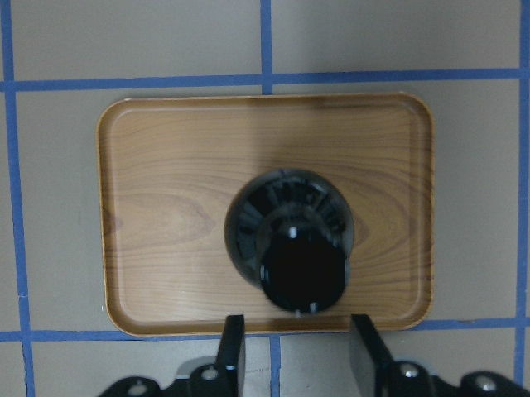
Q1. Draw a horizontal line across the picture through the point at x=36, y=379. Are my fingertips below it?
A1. no

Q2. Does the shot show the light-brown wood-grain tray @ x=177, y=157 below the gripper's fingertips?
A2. no

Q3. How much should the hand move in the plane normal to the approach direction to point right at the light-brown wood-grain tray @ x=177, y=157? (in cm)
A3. left by 9.8 centimeters, then up by 7.6 centimeters

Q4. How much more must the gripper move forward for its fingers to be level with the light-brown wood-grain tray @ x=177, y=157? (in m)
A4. about 0.212 meters

